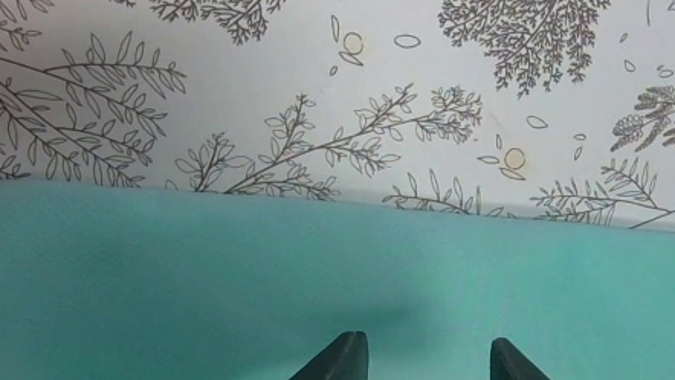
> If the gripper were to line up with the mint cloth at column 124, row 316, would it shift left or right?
Left for the mint cloth at column 124, row 316.
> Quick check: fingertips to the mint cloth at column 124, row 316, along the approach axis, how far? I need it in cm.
About 1.3 cm, forward only.
